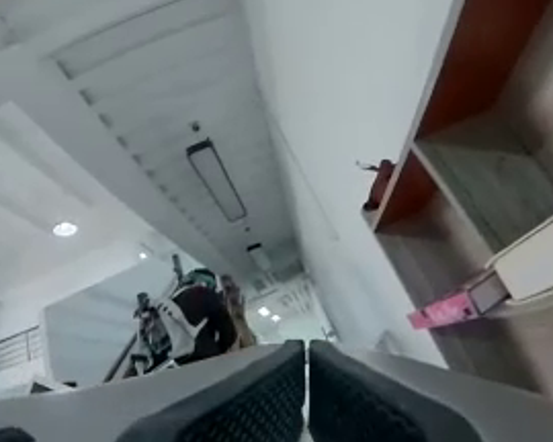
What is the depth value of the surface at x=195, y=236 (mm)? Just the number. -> 3915
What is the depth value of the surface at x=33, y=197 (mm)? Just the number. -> 3529
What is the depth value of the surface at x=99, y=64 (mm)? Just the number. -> 1651
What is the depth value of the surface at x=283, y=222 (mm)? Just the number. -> 4662
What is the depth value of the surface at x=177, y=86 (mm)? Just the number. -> 2035
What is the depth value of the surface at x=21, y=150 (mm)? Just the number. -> 2897
